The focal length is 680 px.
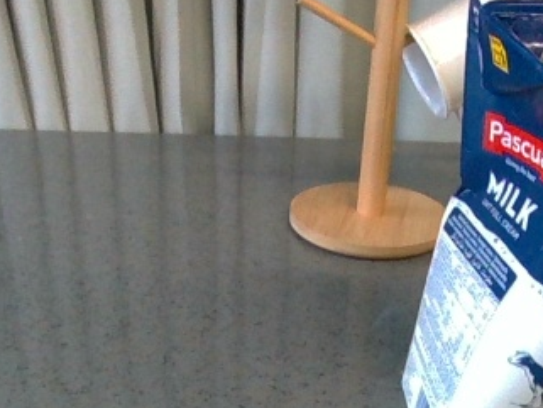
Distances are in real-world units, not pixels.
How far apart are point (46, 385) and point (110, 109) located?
18.05 inches

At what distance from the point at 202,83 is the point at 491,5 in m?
0.52

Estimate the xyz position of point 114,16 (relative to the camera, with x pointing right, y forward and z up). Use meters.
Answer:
(-0.158, 0.704, 0.186)

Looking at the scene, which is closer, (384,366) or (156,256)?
(384,366)

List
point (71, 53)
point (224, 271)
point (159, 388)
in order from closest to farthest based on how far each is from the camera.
point (159, 388), point (224, 271), point (71, 53)

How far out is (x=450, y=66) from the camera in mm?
465

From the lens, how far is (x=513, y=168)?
0.857ft

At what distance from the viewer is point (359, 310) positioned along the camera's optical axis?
16.76 inches

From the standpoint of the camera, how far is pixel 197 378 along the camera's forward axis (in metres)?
0.35

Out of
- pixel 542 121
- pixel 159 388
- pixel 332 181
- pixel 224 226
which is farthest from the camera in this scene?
pixel 332 181

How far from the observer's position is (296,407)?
1.100 feet

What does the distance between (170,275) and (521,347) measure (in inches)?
10.65

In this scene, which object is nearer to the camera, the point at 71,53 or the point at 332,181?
the point at 332,181

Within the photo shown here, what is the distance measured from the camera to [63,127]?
0.76 meters

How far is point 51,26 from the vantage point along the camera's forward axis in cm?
71.8

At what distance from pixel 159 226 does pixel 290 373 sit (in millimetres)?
212

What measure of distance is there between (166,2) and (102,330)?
1.345 ft

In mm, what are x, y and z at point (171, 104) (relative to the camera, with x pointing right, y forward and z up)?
(-108, 746, 105)

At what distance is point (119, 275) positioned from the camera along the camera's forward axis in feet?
1.50

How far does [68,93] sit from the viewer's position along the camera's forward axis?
0.74 m

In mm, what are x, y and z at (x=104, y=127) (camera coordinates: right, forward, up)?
(-184, 754, 82)

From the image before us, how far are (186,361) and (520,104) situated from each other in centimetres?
22.0

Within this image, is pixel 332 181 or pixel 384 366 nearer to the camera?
pixel 384 366
